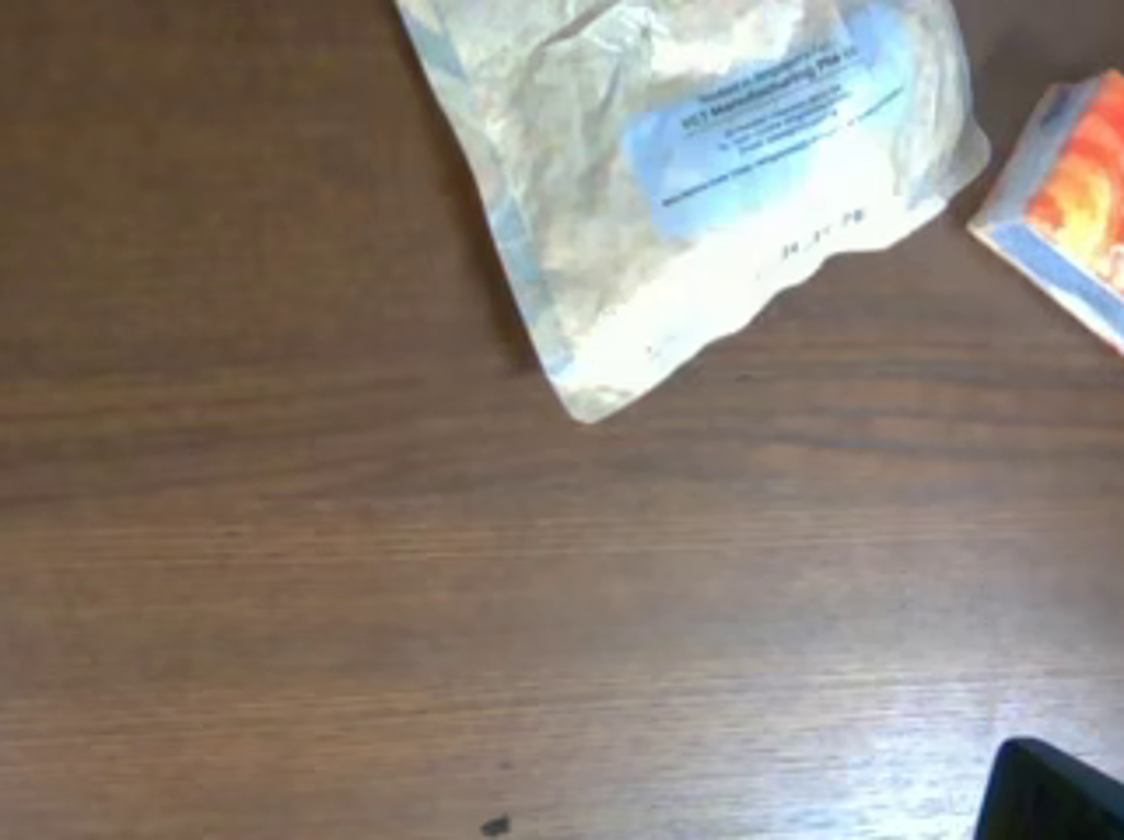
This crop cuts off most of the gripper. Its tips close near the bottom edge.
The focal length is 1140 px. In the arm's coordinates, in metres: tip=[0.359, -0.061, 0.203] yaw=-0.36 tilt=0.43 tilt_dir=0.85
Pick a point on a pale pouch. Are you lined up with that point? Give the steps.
Pale pouch: at (695, 61)
Spot straight below the gripper: (298, 490)
Error right in the image ≈ 0.096 m
Error up in the image ≈ 0.111 m
Image right, in the arm's axes = (cos(yaw), sin(yaw)) = (cos(-0.36), sin(-0.36)) = (0.936, -0.352)
Image up, in the arm's axes = (-sin(yaw), cos(yaw)) = (0.352, 0.936)
Move = error right * image right + error up * image up = 0.096 * (0.936, -0.352) + 0.111 * (0.352, 0.936) = (0.129, 0.070) m
New position = tip + move = (0.359, -0.061) + (0.129, 0.070) = (0.488, 0.009) m
Length of the move = sqrt(0.129^2 + 0.070^2) = 0.147 m
Lined up (within 0.02 m)? 0.147 >= 0.02, so no
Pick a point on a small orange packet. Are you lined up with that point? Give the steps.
Small orange packet: at (1122, 215)
Spot straight below the gripper: (298, 490)
Error right in the image ≈ 0.222 m
Error up in the image ≈ 0.077 m
Image right, in the arm's axes = (cos(yaw), sin(yaw)) = (cos(-0.36), sin(-0.36)) = (0.936, -0.352)
Image up, in the arm's axes = (-sin(yaw), cos(yaw)) = (0.352, 0.936)
Move = error right * image right + error up * image up = 0.222 * (0.936, -0.352) + 0.077 * (0.352, 0.936) = (0.235, -0.006) m
New position = tip + move = (0.359, -0.061) + (0.235, -0.006) = (0.594, -0.067) m
Length of the move = sqrt(0.235^2 + (-0.006)^2) = 0.235 m
Lined up (within 0.02 m)? 0.235 >= 0.02, so no
